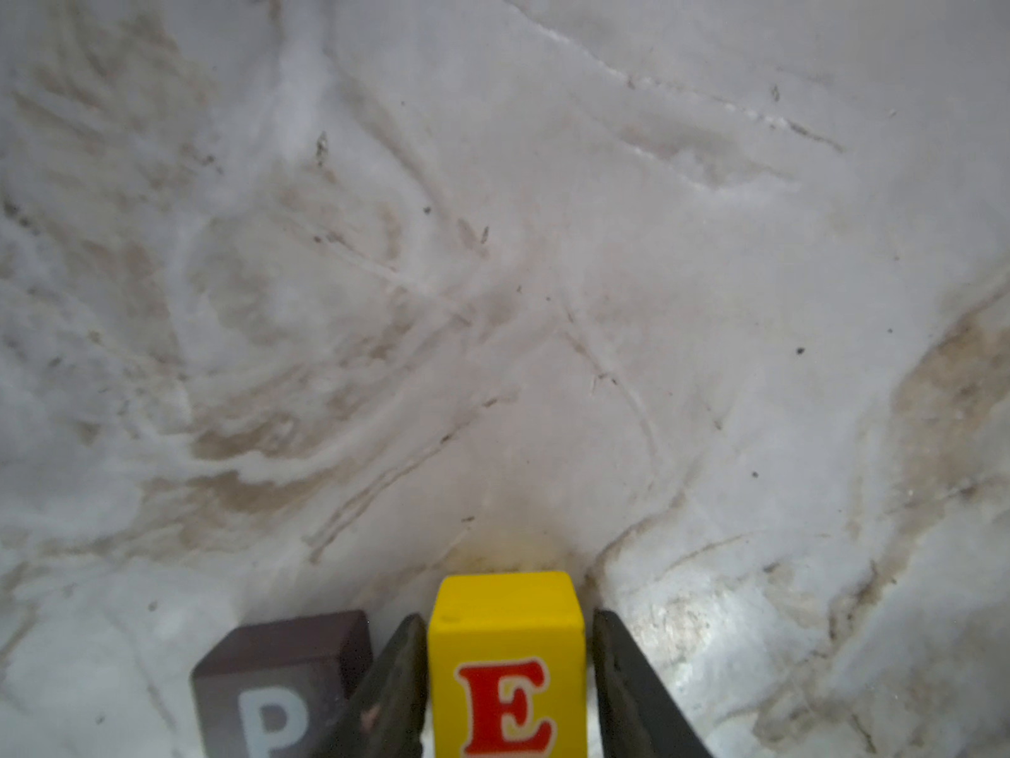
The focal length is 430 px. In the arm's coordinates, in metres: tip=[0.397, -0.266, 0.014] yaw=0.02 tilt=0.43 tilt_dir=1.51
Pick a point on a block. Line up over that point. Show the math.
Block: at (506, 627)
Going straight down, the gripper lands at: (514, 635)
Offset right in the image ≈ -0.002 m
Offset up in the image ≈ 0.012 m
Image right, in the arm's axes = (cos(yaw), sin(yaw)) = (cos(0.02), sin(0.02)) = (1.000, 0.020)
Image up, in the arm's axes = (-sin(yaw), cos(yaw)) = (-0.020, 1.000)
Move = offset right × image right + offset up × image up = -0.002 × (1.000, 0.020) + 0.012 × (-0.020, 1.000) = (-0.002, 0.012) m
Target = tip + move = (0.397, -0.266) + (-0.002, 0.012) = (0.395, -0.254) m
Length of the move = √((-0.002)² + 0.012²) = 0.012 m
Lined up to begin with (within 0.02 m)? 0.012 < 0.02, so yes
